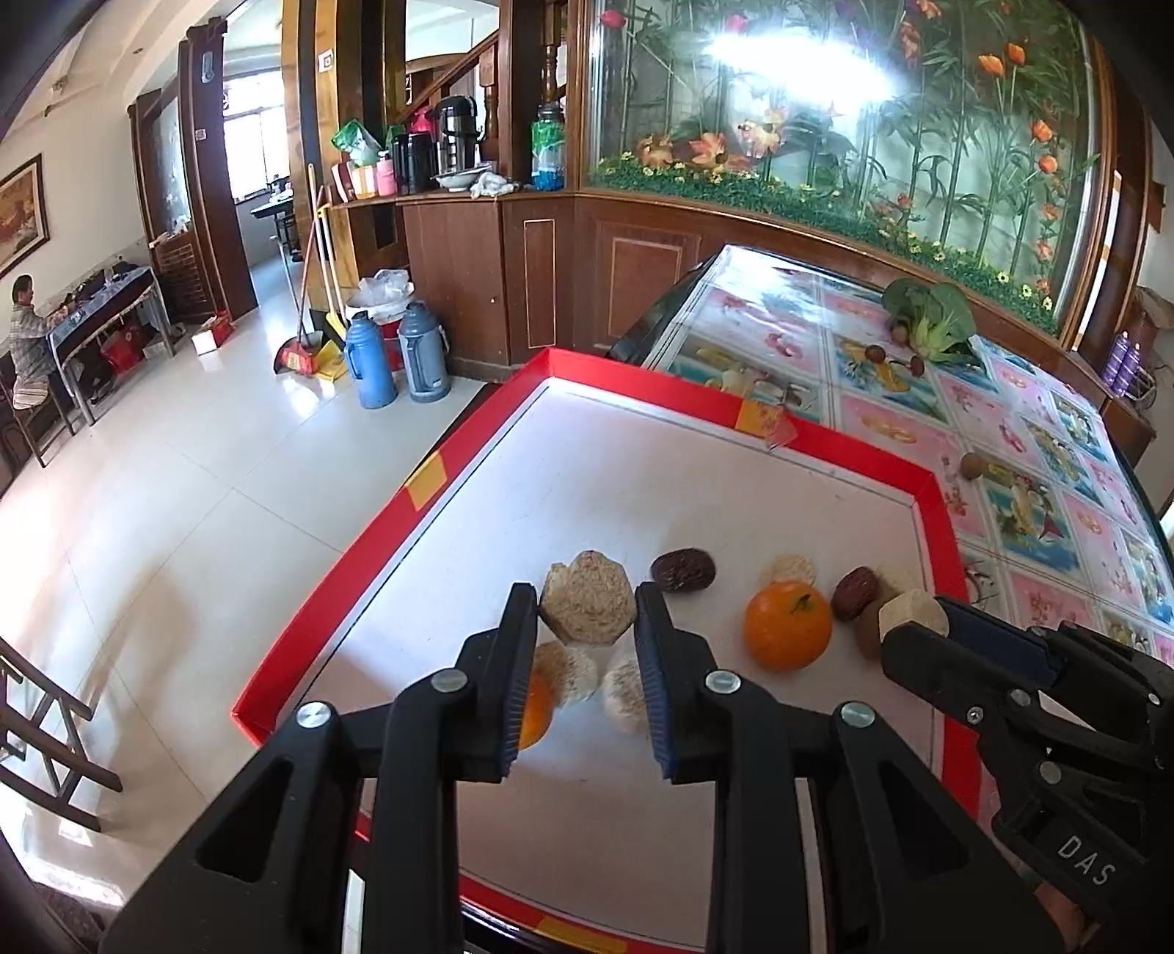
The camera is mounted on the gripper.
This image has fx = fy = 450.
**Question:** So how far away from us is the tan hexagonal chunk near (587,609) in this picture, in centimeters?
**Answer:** 11.0

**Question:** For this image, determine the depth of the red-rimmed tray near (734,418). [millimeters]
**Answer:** 253

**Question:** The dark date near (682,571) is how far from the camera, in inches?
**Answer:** 6.9

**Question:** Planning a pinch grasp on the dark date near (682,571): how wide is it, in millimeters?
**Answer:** 18

